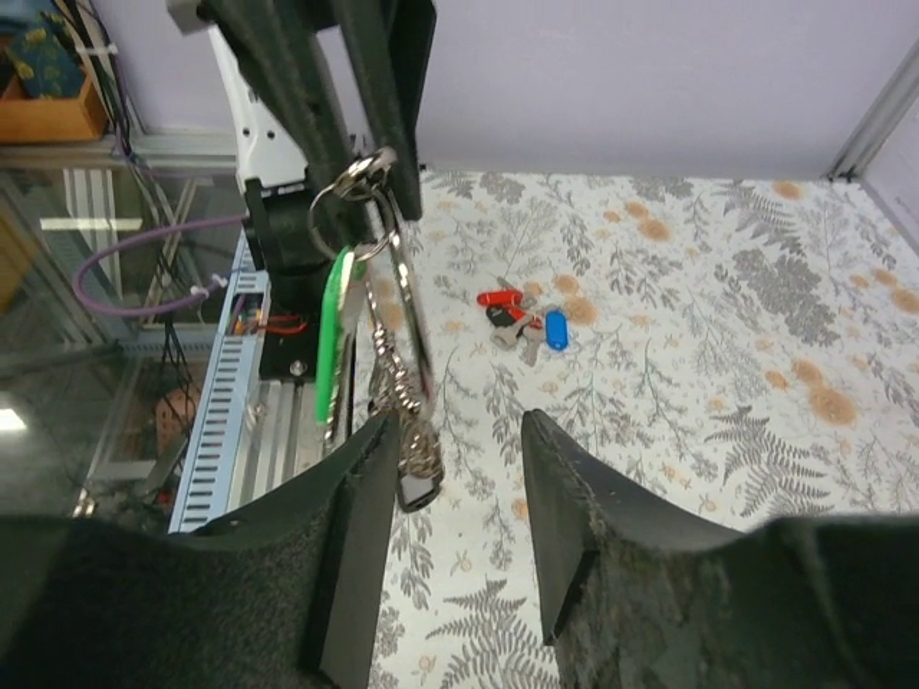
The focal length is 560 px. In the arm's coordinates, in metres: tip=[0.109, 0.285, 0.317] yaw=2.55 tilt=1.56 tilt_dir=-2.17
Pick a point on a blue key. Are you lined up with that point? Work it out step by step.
Blue key: at (553, 322)
Spot straight below the gripper: (432, 656)
Offset right in the image ≈ 0.113 m
Offset up in the image ≈ 0.307 m
Image right, in the arm's axes = (cos(yaw), sin(yaw)) = (cos(2.55), sin(2.55)) = (-0.830, 0.558)
Image up, in the arm's axes = (-sin(yaw), cos(yaw)) = (-0.558, -0.830)
Move = offset right * image right + offset up * image up = 0.113 * (-0.830, 0.558) + 0.307 * (-0.558, -0.830) = (-0.265, -0.192) m
Target = tip + move = (0.109, 0.285) + (-0.265, -0.192) = (-0.156, 0.093) m
Length of the move = sqrt((-0.265)^2 + (-0.192)^2) = 0.327 m
Lined up (within 0.02 m)? 0.327 >= 0.02, so no
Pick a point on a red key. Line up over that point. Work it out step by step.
Red key: at (509, 297)
Spot straight below the gripper: (432, 656)
Offset right in the image ≈ 0.068 m
Offset up in the image ≈ 0.337 m
Image right, in the arm's axes = (cos(yaw), sin(yaw)) = (cos(2.55), sin(2.55)) = (-0.830, 0.558)
Image up, in the arm's axes = (-sin(yaw), cos(yaw)) = (-0.558, -0.830)
Move = offset right * image right + offset up * image up = 0.068 * (-0.830, 0.558) + 0.337 * (-0.558, -0.830) = (-0.244, -0.242) m
Target = tip + move = (0.109, 0.285) + (-0.244, -0.242) = (-0.135, 0.043) m
Length of the move = sqrt((-0.244)^2 + (-0.242)^2) = 0.344 m
Lined up to begin with (within 0.02 m)? 0.344 >= 0.02, so no
